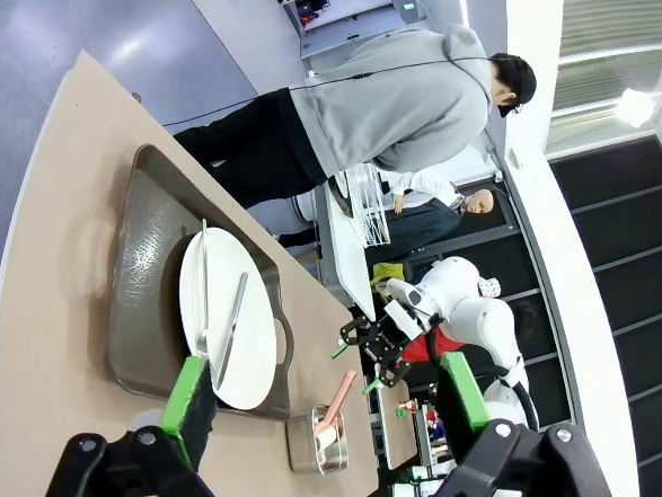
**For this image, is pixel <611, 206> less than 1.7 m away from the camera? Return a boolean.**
False

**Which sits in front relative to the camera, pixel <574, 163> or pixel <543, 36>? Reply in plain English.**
Pixel <543, 36> is closer.

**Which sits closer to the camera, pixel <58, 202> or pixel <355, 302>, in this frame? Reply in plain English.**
Pretty sure it's pixel <58, 202>.

